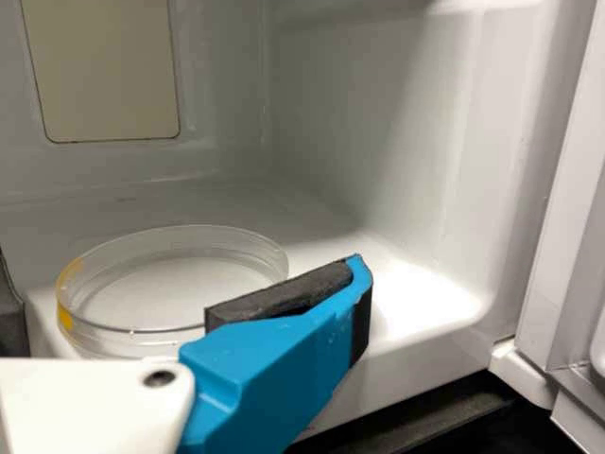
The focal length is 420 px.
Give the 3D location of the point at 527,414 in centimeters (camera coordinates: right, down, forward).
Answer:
(11.2, 9.4, 21.0)

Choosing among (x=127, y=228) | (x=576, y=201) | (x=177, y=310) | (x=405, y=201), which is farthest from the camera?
(x=127, y=228)

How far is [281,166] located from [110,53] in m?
0.170

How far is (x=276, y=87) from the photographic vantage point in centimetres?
39.1

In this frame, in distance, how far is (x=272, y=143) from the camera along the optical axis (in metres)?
0.418

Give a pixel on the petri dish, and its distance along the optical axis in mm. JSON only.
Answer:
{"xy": [162, 284], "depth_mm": 214}

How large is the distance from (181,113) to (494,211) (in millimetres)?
289

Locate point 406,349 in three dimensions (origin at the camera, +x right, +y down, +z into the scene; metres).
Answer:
(0.047, 0.054, 0.185)

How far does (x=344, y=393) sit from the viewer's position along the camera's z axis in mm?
177

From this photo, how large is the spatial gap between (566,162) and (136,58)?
0.324 m

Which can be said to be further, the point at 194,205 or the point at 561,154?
the point at 194,205

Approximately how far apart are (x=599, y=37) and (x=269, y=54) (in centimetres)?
29.7

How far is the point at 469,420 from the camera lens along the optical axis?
0.201 meters

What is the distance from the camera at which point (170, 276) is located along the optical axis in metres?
0.220

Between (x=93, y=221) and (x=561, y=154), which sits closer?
(x=561, y=154)

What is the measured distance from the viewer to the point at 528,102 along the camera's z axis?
0.162 metres

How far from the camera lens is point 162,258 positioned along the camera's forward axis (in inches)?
9.15

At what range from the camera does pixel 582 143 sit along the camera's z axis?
0.152 meters
